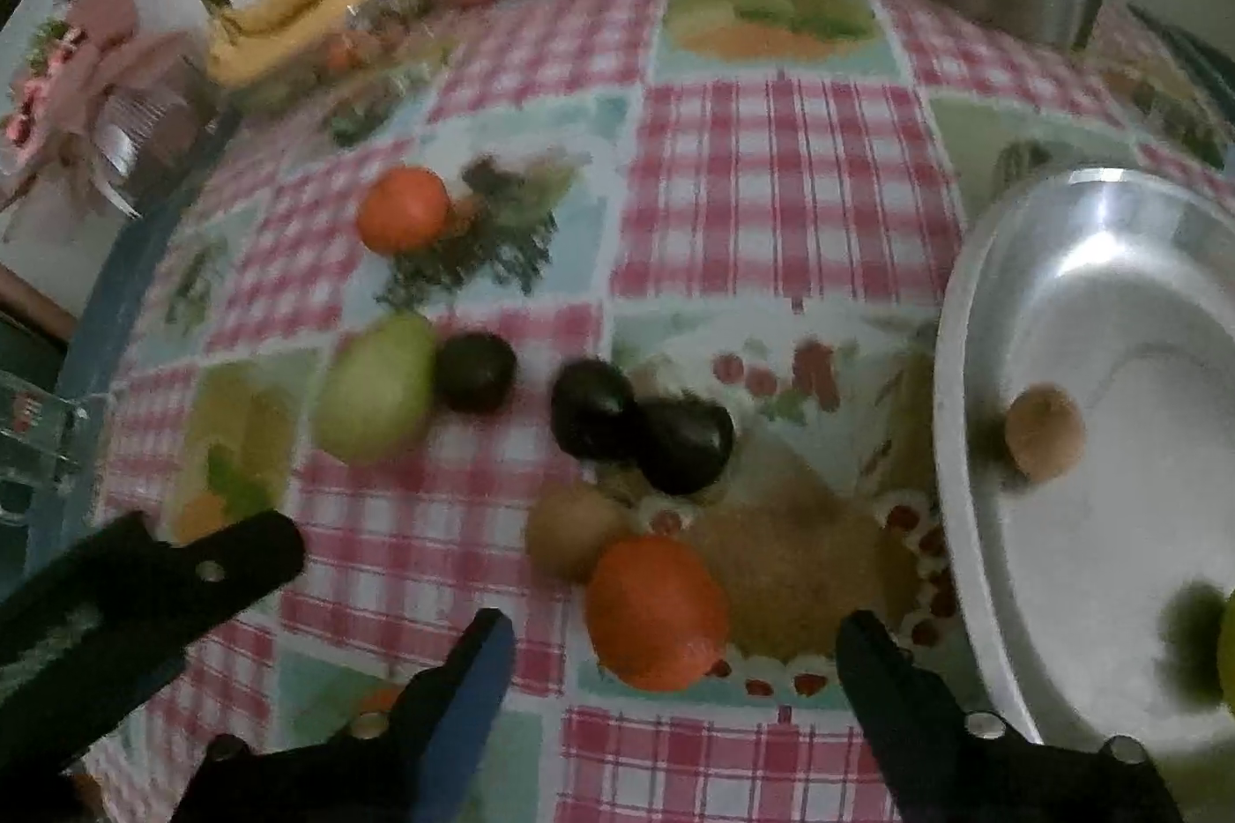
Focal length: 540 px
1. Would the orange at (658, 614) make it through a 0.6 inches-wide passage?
No
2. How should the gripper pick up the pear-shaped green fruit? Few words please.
Gently, around its widest part.
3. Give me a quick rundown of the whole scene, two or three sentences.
A table is covered with a patchwork cloth of pink checks and printed food pictures, with assorted fruit spread across it. A shiny metal tray on the right holds a small brown round item and part of something green at the frame edge. Black gripper parts reach in from the bottom and left.
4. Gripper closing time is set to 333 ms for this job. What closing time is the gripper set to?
The gripper closing time is set to 333 ms.
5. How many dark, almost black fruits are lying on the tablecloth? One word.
Three
